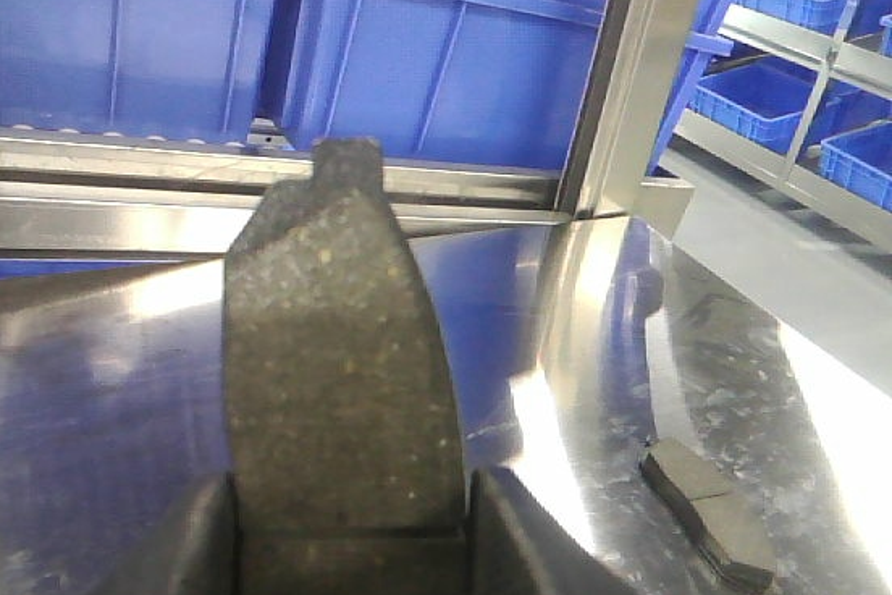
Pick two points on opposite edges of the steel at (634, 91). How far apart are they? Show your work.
Actual span ~ 7.5 cm
Endpoints: (591, 79), (667, 101)
Span in the image = sqrt((667 - 591)**2 + (101 - 79)**2) = 79 px
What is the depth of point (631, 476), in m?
0.479
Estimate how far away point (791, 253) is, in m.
2.817
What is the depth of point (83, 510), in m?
0.421
